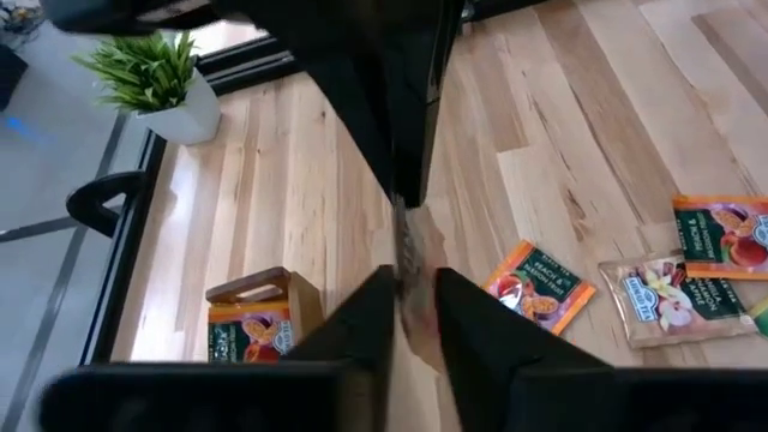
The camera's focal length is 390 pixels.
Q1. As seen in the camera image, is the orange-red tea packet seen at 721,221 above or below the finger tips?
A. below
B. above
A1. B.

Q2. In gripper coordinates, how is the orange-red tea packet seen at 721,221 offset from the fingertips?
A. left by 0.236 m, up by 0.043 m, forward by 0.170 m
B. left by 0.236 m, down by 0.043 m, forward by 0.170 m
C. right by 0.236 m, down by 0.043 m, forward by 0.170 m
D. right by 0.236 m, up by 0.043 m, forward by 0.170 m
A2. C.

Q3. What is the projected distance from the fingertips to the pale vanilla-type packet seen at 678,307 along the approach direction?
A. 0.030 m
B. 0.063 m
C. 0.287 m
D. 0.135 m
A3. D.

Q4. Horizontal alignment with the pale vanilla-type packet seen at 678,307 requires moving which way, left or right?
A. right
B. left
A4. A.

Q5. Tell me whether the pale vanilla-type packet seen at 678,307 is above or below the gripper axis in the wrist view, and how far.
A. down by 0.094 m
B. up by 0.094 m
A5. A.

